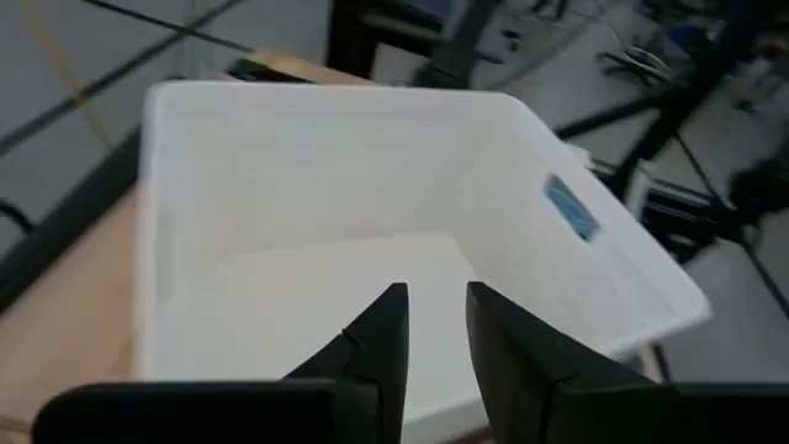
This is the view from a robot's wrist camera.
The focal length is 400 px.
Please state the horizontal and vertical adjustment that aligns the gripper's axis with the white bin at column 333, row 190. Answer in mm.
You'd move 84 mm to the left and 61 mm down.
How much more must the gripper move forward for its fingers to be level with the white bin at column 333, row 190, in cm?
34.1 cm in the pointing direction.
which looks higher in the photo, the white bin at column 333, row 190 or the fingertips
The white bin at column 333, row 190 is higher in the photo.
